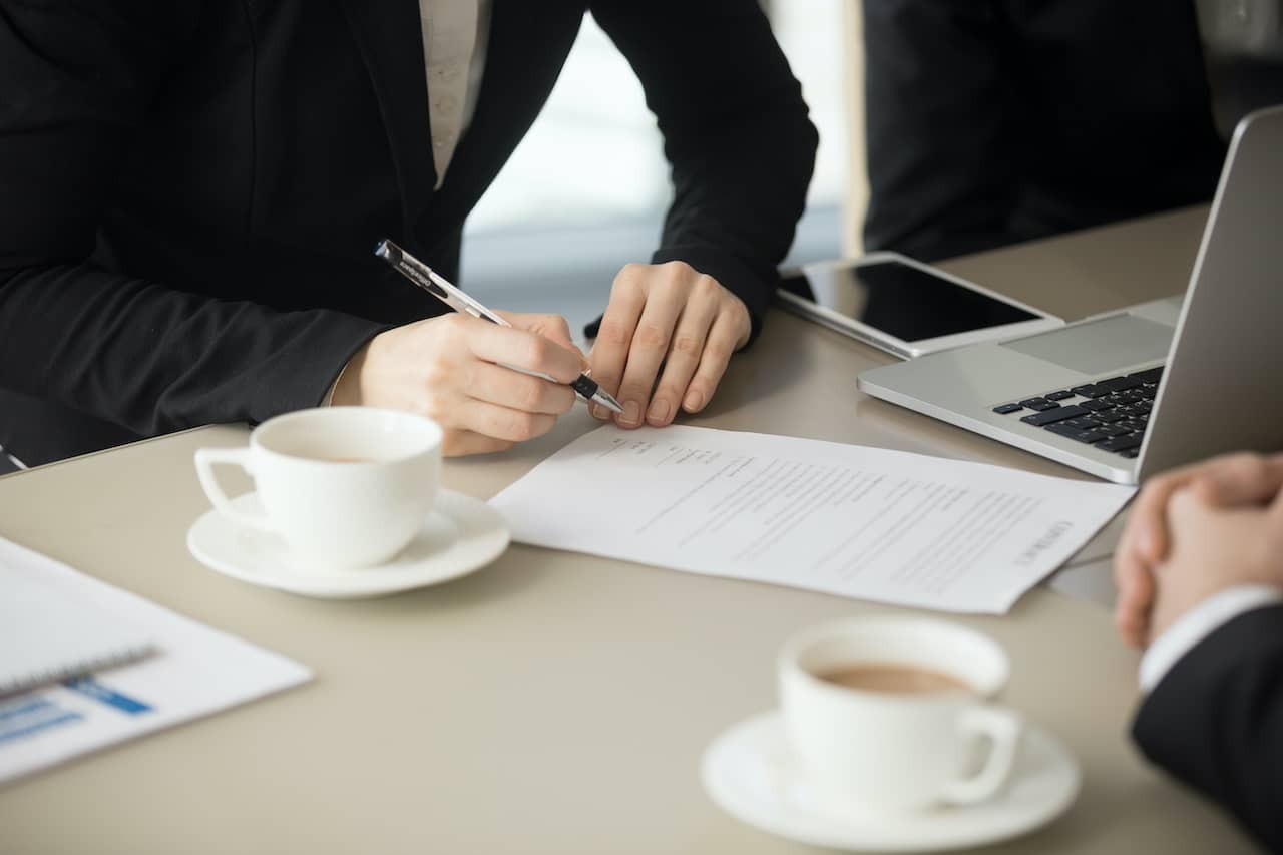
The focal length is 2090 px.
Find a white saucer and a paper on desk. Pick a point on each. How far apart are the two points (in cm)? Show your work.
White saucer: at (789, 810), depth ~ 75.7 cm
Paper on desk: at (810, 513), depth ~ 101.5 cm
Difference across the image ~ 10.1 cm
Depth difference = 101.5 - 75.7 = 25.8 cm
Total distance = sqrt(difference across the image**2 + depth difference**2) = sqrt(10.1**2 + 25.8**2) = 27.7 cm
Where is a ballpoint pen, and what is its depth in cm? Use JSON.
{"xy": [472, 310], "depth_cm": 115.8}
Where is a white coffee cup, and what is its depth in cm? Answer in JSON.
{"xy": [335, 481], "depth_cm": 90.2}
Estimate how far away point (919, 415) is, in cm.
116.1
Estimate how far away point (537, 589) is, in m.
0.948
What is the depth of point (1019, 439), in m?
1.099
